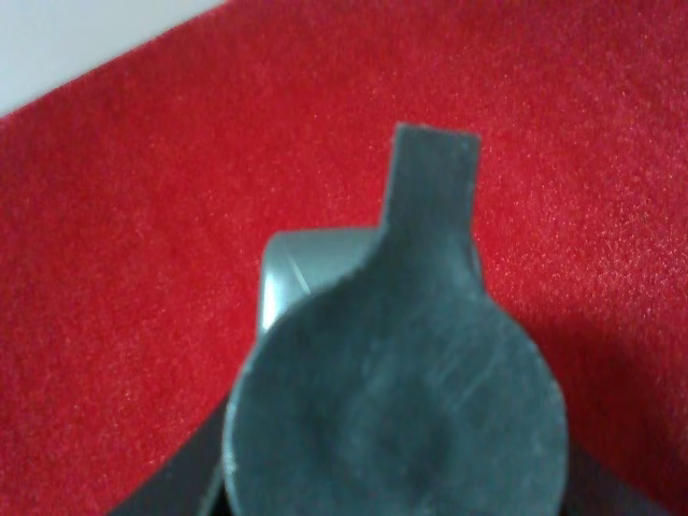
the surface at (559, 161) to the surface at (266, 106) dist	11 cm
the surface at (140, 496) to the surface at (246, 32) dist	23 cm
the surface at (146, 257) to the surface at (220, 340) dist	5 cm
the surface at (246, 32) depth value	27 cm
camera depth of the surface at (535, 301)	21 cm
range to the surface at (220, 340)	23 cm
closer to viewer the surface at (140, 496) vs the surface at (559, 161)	The surface at (140, 496)
